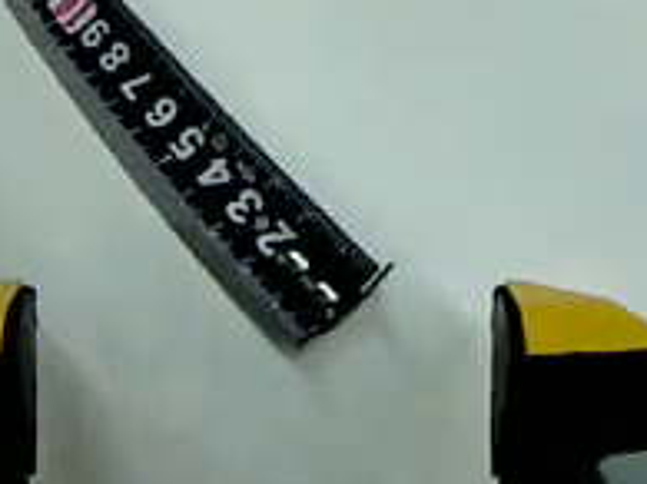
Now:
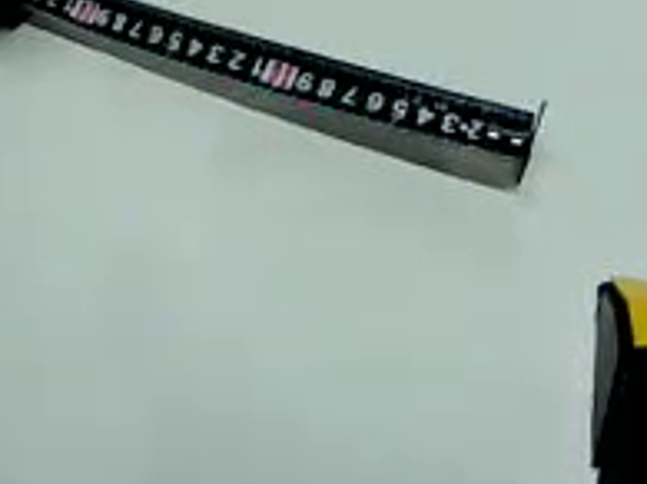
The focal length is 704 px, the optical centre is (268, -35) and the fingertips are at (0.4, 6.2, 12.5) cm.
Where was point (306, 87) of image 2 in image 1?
[92, 43]
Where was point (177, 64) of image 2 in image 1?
out of view
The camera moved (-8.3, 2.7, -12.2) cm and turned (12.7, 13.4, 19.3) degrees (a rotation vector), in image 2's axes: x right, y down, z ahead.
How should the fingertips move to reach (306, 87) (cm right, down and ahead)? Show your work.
Match in image 1: (92, 43)
Lens distortion: small
Without the rotation = (92, 43) rotated by (-12.7, -13.4, -19.3) degrees = (-41, 315)
Parallax in x = -41 − 306 = -347 px
Pixels from centre = -41 − 268 = -309 px
Depth = (focal length × move right − pixels from centre × move ahead) / parallax = (704 × (-8.3) − (-309) × (-12.2)) / (-347) = (-5843.2 − 3769.8) / (-347) = -9613 / (-347) = 27.7 cm
Right of the camera = (x − centre x) × depth / focal length = (306 − 268) × 27.7 / 704 = 1.5 cm
Down from the camera = (y − centre y) × depth / focal length = (87 − (-35)) × 27.7 / 704 = 4.8 cm
Offset = (right, down, depth) − fingertips = (1.5, 4.8, 27.7) − (0.4, 6.2, 12.5) = (1.1, -1.4, 15.2) cm
Between the fingers? no
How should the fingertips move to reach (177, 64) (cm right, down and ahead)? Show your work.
Match in image 1: out of view, so can't triangulate
Depth ≈ 29.3 cm
Right of the camera = (x − centre x) × depth / focal length = (177 − 268) × 29.3 / 704 = -3.8 cm
Down from the camera = (y − centre y) × depth / focal length = (64 − (-35)) × 29.3 / 704 = 4.1 cm
Offset = (right, down, depth) − fingertips = (-3.8, 4.1, 29.3) − (0.4, 6.2, 12.5) = (-4.2, -2.1, 16.8) cm
Between the fingers? no
